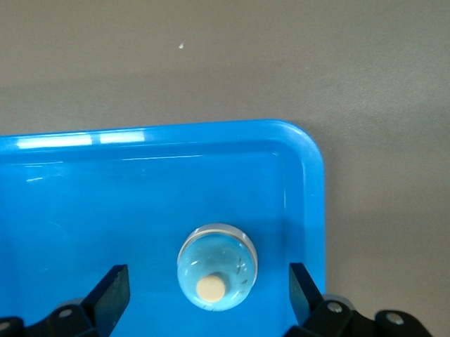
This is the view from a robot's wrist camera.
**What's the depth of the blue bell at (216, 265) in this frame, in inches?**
7.4 in.

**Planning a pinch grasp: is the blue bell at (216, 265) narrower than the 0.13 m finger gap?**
Yes.

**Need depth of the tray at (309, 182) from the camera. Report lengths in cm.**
18.2 cm.

